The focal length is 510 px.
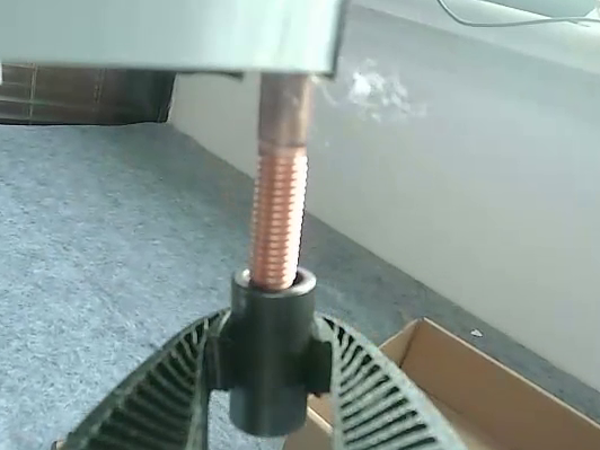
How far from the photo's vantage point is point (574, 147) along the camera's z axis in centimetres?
41.9

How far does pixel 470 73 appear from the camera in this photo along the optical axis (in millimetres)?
466

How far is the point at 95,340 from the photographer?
1.086ft

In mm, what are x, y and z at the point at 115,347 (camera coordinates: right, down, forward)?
(-119, 79, 329)

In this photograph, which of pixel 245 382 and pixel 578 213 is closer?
pixel 245 382

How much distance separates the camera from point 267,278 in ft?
0.344

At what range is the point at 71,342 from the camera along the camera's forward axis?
1.060 ft

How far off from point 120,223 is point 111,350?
0.578ft

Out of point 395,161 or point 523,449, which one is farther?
point 395,161

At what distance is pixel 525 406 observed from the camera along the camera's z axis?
329 mm

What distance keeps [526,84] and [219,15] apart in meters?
0.435

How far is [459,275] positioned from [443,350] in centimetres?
16.4

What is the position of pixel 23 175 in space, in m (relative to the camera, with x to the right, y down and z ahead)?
(-0.275, -0.049, 0.509)

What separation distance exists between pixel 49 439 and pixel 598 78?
443mm

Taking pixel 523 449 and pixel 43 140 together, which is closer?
pixel 523 449

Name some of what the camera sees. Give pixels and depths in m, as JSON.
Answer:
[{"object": "black sleeve", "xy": [270, 349], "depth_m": 0.107}]

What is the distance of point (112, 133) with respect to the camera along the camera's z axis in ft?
2.262

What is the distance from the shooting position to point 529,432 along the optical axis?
33.0cm
